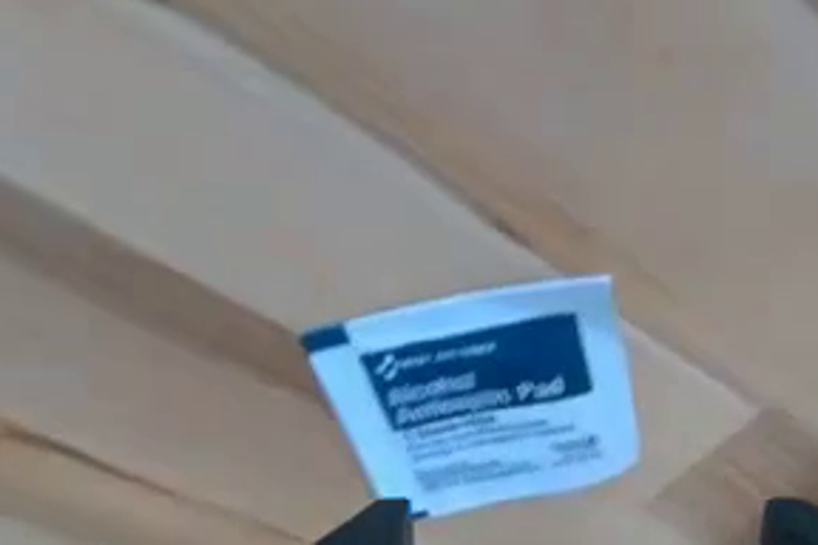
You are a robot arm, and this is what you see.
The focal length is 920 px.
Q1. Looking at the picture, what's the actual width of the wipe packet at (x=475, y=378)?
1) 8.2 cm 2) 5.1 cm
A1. 2

